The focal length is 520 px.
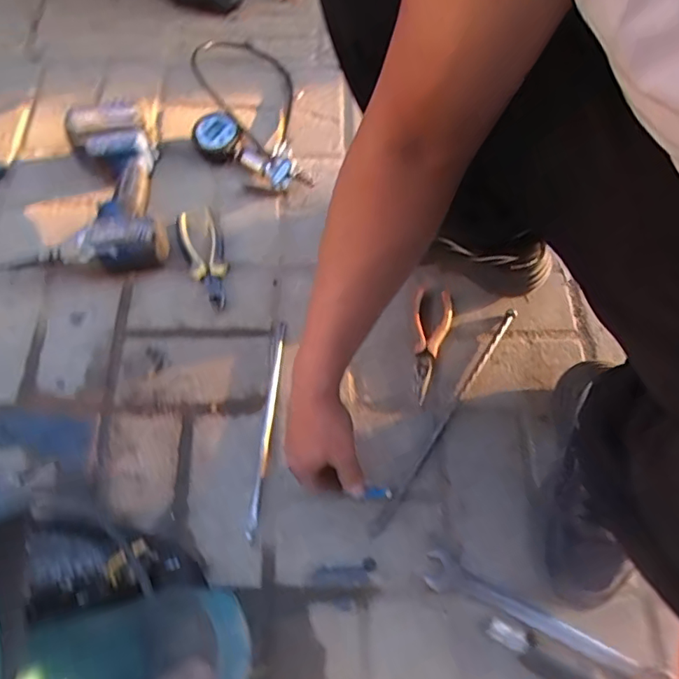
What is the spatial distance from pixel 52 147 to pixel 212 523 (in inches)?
23.76

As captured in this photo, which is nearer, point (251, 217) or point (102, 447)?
point (102, 447)

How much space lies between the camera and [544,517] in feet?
1.846

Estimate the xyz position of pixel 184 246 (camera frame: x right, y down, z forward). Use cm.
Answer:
(-20.5, -12.3, 69.1)

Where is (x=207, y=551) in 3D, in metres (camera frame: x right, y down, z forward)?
(-0.140, 0.226, 0.557)

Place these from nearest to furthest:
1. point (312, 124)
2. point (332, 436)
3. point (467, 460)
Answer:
1. point (332, 436)
2. point (467, 460)
3. point (312, 124)

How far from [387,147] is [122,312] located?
0.449 metres

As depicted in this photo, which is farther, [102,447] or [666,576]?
[102,447]

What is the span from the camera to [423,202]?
39.5cm

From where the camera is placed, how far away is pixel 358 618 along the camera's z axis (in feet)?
1.762

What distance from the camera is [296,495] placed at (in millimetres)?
582

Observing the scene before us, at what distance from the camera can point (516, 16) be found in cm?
28.5

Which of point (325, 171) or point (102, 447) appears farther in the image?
point (325, 171)

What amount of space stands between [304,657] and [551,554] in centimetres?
26.9

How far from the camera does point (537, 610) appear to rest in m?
0.526

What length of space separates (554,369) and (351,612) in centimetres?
37.5

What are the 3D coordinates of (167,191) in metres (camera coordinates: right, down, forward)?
(-0.244, -0.210, 0.744)

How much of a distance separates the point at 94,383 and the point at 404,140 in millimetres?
480

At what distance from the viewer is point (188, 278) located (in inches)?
26.62

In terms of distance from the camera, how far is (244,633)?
33.6 centimetres

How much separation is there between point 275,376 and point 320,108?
0.455 meters

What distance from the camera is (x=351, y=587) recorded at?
0.549m

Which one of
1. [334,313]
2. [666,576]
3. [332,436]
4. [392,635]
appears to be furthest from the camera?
[392,635]
